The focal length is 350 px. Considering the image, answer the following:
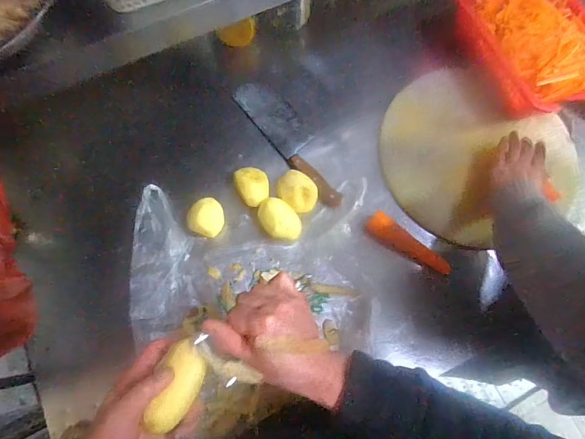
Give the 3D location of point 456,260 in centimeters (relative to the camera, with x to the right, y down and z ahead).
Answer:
(27.7, 7.0, 59.9)

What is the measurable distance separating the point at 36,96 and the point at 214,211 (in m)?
0.305

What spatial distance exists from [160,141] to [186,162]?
0.057 metres

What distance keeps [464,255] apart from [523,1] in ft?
1.451

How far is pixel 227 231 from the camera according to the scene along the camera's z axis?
60.1 centimetres

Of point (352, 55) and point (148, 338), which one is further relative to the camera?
point (352, 55)

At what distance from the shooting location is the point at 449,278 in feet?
1.964

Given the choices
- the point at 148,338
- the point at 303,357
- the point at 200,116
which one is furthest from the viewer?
the point at 200,116

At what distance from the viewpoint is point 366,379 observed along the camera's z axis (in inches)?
15.24

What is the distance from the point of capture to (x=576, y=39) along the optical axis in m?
0.592

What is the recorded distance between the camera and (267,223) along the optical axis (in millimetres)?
574

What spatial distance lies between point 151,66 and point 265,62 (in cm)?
21.3

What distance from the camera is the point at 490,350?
57.2 cm

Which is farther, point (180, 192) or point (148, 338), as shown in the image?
point (180, 192)

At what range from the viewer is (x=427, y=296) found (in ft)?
1.958

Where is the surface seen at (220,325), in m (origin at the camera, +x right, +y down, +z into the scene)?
(-0.069, 0.101, 0.339)

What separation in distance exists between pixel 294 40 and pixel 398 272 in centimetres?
48.1

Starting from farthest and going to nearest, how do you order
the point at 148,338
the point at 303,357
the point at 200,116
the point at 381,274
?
the point at 200,116 → the point at 381,274 → the point at 148,338 → the point at 303,357

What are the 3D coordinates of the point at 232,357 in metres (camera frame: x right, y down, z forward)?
(-0.059, 0.134, 0.345)

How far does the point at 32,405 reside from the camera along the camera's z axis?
1.744 ft

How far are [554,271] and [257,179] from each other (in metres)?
0.462

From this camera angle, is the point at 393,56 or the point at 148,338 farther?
the point at 393,56

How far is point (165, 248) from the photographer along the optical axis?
575 millimetres
